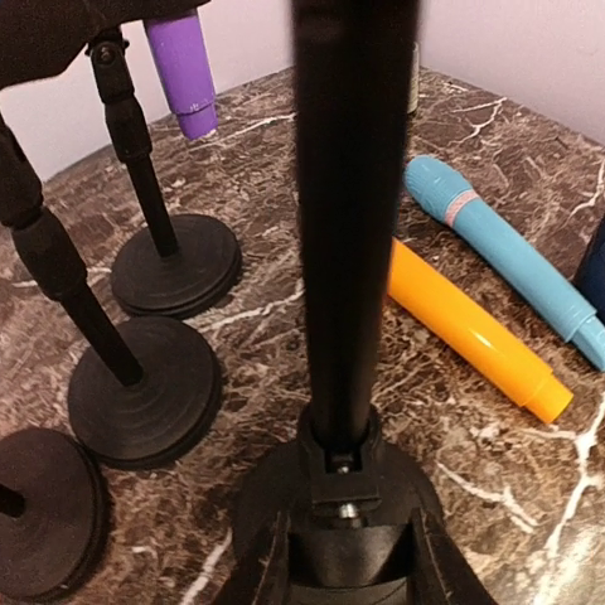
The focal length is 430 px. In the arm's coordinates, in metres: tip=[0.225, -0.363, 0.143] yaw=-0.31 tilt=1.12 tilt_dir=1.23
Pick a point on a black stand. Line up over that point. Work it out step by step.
Black stand: at (179, 265)
Going straight down, the gripper lands at: (336, 574)
Offset right in the image ≈ -0.117 m
Offset up in the image ≈ 0.204 m
Image right, in the arm's axes = (cos(yaw), sin(yaw)) = (cos(-0.31), sin(-0.31)) = (0.952, -0.305)
Image up, in the arm's axes = (-sin(yaw), cos(yaw)) = (0.305, 0.952)
Move = offset right × image right + offset up × image up = -0.117 × (0.952, -0.305) + 0.204 × (0.305, 0.952) = (-0.049, 0.230) m
Target = tip + move = (0.225, -0.363) + (-0.049, 0.230) = (0.176, -0.133) m
Length of the move = √((-0.049)² + 0.230²) = 0.235 m
Lined up before moving (within 0.02 m)? 0.235 ≥ 0.02, so no
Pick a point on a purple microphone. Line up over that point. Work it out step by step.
Purple microphone: at (177, 37)
Going straight down, the gripper lands at: (336, 574)
Offset right in the image ≈ -0.093 m
Offset up in the image ≈ 0.220 m
Image right, in the arm's axes = (cos(yaw), sin(yaw)) = (cos(-0.31), sin(-0.31)) = (0.952, -0.305)
Image up, in the arm's axes = (-sin(yaw), cos(yaw)) = (0.305, 0.952)
Move = offset right × image right + offset up × image up = -0.093 × (0.952, -0.305) + 0.220 × (0.305, 0.952) = (-0.021, 0.238) m
Target = tip + move = (0.225, -0.363) + (-0.021, 0.238) = (0.204, -0.125) m
Length of the move = √((-0.021)² + 0.238²) = 0.239 m
Lined up before moving (within 0.02 m)? 0.239 ≥ 0.02, so no
